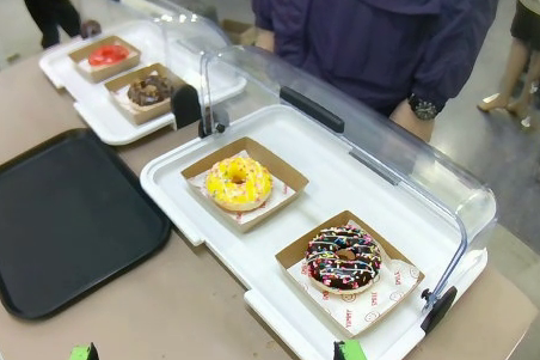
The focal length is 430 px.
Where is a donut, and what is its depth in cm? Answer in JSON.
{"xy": [343, 256], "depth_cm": 51.0}
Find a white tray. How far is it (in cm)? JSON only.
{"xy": [391, 208], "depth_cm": 60.8}
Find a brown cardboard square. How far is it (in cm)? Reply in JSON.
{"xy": [276, 165], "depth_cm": 64.9}
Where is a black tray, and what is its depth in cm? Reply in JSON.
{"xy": [65, 217], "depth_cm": 62.1}
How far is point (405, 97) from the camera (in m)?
0.787
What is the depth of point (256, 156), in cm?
67.1
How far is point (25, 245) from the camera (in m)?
0.583
